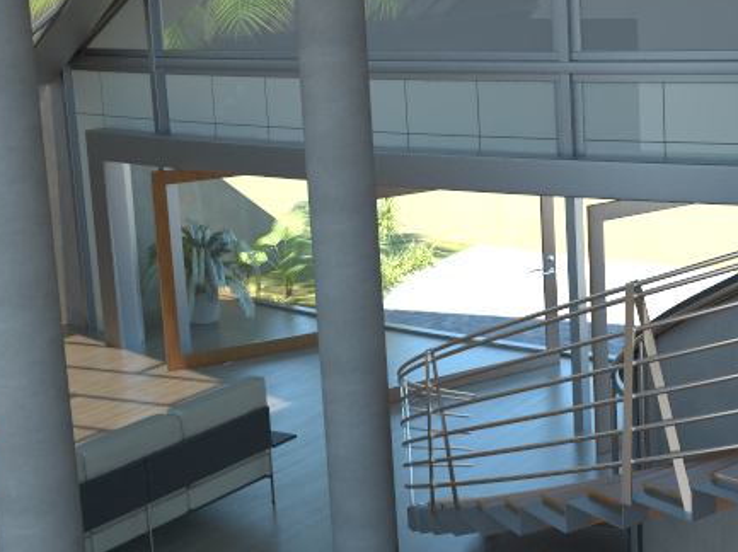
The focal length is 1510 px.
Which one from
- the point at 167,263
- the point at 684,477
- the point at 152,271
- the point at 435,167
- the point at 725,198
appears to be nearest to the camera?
the point at 684,477

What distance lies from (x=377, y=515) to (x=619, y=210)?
383 centimetres

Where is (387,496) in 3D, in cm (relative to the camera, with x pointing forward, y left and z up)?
(874, -11, -126)

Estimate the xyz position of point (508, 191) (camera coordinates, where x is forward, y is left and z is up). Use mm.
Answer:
(12031, -1119, 676)

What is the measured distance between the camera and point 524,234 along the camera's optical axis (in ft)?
45.7

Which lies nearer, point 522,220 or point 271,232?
point 522,220

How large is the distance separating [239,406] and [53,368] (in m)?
4.30

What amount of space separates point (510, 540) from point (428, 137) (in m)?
3.96

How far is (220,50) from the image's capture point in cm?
1435

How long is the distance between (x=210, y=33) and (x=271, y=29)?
87cm

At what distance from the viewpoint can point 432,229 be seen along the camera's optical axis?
1342cm

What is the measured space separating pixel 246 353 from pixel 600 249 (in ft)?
16.4

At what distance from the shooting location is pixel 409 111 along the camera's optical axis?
506 inches

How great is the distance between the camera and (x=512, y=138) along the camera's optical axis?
12253 millimetres

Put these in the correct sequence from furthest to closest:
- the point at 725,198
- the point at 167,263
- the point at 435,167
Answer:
the point at 167,263 > the point at 435,167 > the point at 725,198

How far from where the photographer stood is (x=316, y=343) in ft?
51.2

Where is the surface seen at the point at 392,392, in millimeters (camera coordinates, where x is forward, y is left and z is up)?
(13467, -218, -1032)

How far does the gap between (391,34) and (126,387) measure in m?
4.33

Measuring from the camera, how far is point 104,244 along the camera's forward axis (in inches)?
626

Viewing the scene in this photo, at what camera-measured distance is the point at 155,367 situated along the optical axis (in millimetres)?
15237

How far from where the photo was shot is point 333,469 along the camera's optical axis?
8717mm

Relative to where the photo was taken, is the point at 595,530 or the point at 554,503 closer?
the point at 554,503

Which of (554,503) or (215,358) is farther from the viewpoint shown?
(215,358)
